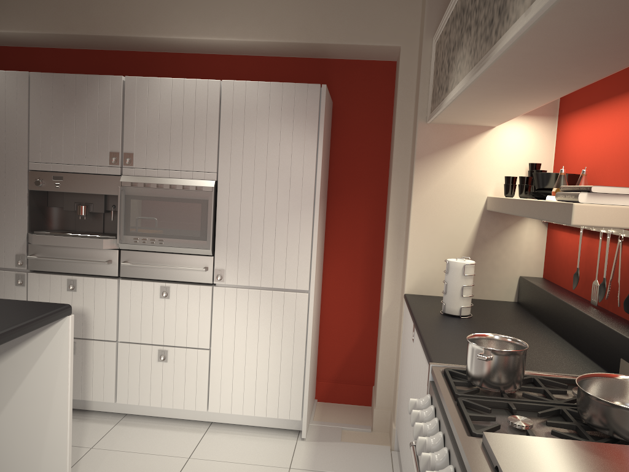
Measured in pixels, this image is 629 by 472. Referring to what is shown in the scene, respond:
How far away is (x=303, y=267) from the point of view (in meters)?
3.43

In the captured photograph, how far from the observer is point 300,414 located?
3.51 meters

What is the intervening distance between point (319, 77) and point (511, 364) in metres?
2.84

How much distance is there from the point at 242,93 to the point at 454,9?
138 centimetres

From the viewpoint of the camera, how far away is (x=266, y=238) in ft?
11.3

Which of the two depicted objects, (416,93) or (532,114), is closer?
(532,114)

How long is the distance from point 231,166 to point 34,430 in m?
1.78

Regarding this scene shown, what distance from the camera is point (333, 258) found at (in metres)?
4.14

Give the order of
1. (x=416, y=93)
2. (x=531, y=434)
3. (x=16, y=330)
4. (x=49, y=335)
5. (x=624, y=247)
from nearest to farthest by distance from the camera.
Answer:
(x=531, y=434) → (x=16, y=330) → (x=624, y=247) → (x=49, y=335) → (x=416, y=93)

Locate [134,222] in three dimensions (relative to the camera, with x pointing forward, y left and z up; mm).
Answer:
(3478, 1151, 68)

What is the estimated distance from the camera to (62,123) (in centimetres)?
349

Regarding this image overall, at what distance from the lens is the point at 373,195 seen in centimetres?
408

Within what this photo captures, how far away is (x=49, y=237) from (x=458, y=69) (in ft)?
8.84

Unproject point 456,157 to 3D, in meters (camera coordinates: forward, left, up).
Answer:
(3.32, -0.87, 0.46)

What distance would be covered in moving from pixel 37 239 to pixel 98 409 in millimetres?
1228

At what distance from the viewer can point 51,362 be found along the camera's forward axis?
2585mm

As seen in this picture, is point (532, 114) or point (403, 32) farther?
point (403, 32)

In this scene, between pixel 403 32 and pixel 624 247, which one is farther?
pixel 403 32

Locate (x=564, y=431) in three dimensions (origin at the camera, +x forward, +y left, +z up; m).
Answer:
(1.57, -0.72, -0.57)

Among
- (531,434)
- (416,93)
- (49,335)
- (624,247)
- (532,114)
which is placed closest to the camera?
(531,434)

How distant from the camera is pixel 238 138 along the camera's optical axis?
3.39 m

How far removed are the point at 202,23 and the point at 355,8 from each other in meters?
1.03

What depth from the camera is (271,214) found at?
3.42m
